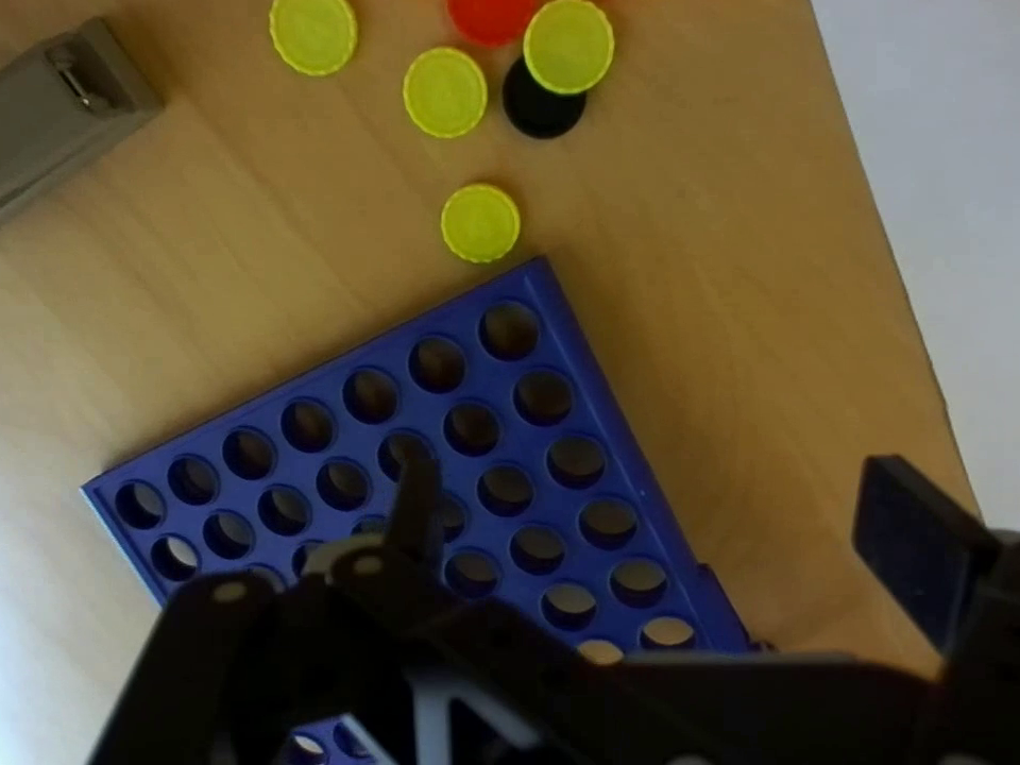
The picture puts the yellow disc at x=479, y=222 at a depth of 12 inches.
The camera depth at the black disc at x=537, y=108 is 11 inches.
